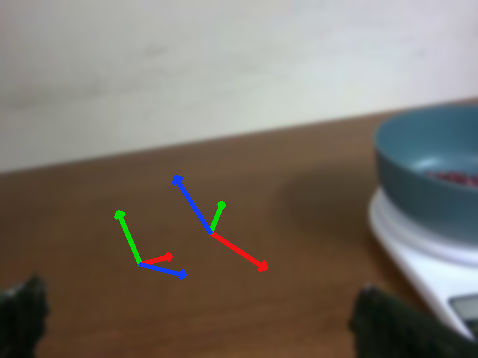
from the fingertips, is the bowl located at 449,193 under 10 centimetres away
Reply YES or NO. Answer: NO
